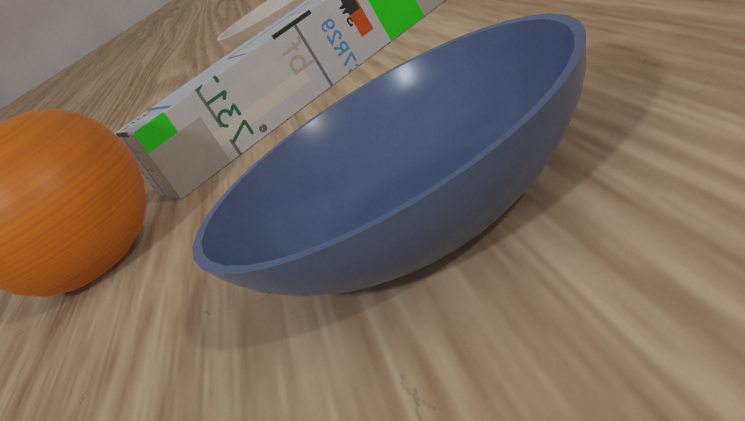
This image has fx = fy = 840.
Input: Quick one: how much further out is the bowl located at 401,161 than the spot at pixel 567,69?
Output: approximately 0.079 m
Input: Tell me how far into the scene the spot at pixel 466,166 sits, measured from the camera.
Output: approximately 0.173 m
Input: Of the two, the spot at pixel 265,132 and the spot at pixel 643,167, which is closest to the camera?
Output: the spot at pixel 643,167
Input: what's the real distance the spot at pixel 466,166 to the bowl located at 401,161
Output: approximately 0.096 m
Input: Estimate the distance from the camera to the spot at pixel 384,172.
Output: approximately 0.268 m
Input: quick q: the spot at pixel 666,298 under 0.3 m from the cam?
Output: yes
